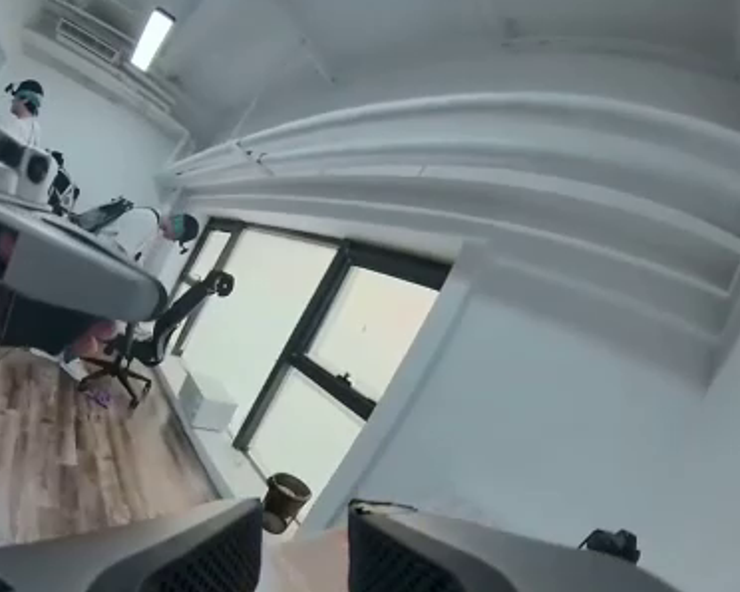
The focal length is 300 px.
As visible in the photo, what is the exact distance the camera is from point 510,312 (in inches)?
46.59

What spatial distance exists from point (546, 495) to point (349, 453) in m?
0.781

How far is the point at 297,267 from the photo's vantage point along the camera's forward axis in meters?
2.415

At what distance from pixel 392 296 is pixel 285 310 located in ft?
3.002

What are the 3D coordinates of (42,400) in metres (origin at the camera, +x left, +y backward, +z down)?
(1.876, -1.029, 0.536)

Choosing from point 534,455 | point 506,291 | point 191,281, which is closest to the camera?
point 534,455

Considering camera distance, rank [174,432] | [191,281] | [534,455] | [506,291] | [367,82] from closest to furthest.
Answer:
[534,455], [506,291], [174,432], [367,82], [191,281]

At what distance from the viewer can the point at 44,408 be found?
992 millimetres

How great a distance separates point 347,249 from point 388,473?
146.3 cm

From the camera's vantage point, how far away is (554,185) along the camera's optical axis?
1116 mm

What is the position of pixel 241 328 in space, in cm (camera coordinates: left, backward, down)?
(112.3, -246.9, 27.0)

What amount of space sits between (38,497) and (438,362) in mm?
1796

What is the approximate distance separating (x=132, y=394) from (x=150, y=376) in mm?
559

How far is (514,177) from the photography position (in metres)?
1.207

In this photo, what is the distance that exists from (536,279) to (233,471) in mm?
2009

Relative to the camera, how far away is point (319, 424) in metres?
1.713

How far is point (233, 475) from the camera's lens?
61.59 inches

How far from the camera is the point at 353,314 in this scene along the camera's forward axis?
6.358 feet

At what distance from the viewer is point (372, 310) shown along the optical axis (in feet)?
6.143

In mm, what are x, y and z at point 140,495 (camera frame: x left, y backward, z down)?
(1093, -974, 957)

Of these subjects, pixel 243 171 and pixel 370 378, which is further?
pixel 243 171

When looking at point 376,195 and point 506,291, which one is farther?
point 376,195

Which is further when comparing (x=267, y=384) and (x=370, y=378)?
(x=267, y=384)
